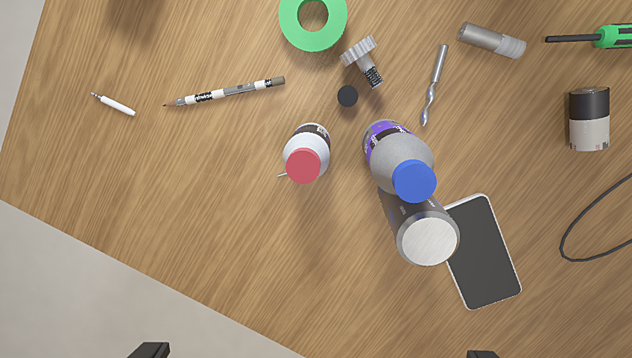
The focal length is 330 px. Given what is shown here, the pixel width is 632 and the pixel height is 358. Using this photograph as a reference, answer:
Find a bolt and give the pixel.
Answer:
[364, 60]

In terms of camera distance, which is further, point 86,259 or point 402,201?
point 86,259

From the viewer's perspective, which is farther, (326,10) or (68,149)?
(68,149)

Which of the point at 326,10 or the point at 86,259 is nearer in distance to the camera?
the point at 326,10

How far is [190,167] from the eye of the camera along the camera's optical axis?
41.1 cm

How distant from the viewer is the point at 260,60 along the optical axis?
369mm

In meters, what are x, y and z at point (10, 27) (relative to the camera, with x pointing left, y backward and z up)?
(0.888, -0.965, 0.440)

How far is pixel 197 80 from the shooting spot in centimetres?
37.9

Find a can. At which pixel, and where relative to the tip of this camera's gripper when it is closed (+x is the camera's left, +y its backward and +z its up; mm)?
(420,230), offset (-86, -161, 16)

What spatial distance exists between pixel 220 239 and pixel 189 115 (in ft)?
0.535

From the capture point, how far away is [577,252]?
1.374 ft

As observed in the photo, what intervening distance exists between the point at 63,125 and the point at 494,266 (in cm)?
56.1

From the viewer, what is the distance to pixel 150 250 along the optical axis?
0.449 m

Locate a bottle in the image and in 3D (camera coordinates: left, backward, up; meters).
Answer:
(307, 153), at (0.007, -0.281, 0.022)

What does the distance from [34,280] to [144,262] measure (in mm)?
1150

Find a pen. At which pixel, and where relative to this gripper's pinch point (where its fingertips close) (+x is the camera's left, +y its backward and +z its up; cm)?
[227,92], offset (9.9, -25.8, 15.6)

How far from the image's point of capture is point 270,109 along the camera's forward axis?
0.384 metres

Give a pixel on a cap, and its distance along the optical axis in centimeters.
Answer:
(347, 95), 36.2 centimeters

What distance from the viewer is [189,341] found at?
1281 mm

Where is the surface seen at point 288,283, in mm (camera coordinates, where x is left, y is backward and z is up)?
(37, -454, -143)

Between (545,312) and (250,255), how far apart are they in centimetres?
40.4

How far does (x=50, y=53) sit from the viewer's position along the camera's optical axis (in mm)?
378
